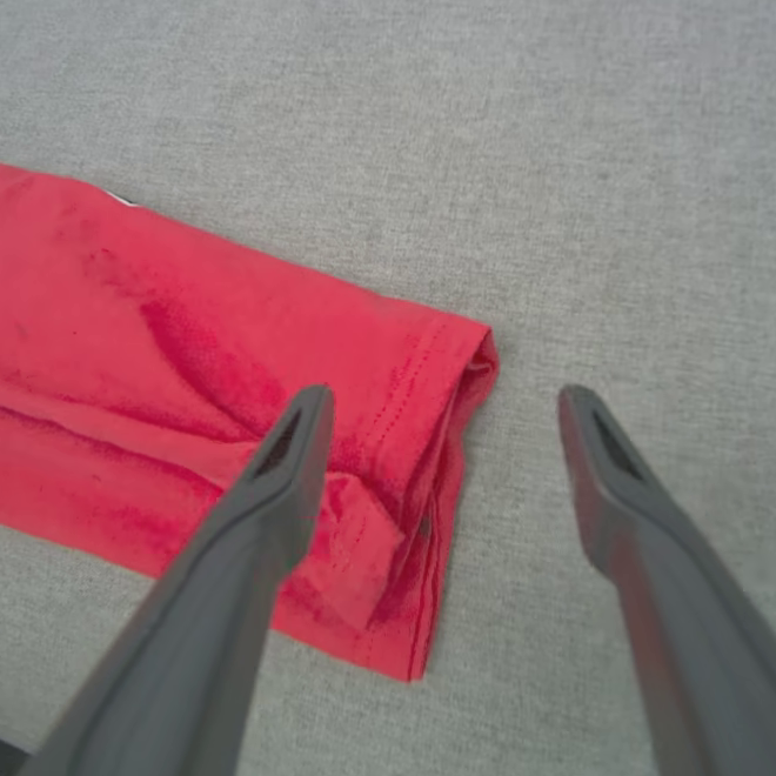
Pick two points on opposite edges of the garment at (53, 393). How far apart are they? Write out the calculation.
Actual span ≈ 13.0 cm
Endpoints: (7, 524), (122, 199)
Apparent span = √((122 − 7)² + (524 − 199)²) = 345 px
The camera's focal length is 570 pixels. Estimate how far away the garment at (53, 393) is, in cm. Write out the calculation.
Depth = focal length × actual span / apparent span = 570 × 13.0 / 345 = 21.5 cm
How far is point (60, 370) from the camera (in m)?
0.205
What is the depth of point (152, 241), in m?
0.211
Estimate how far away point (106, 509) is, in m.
0.200
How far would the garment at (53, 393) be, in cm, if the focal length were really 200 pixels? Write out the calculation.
Depth = focal length × actual span / apparent span = 200 × 13.0 / 345 = 7.5 cm
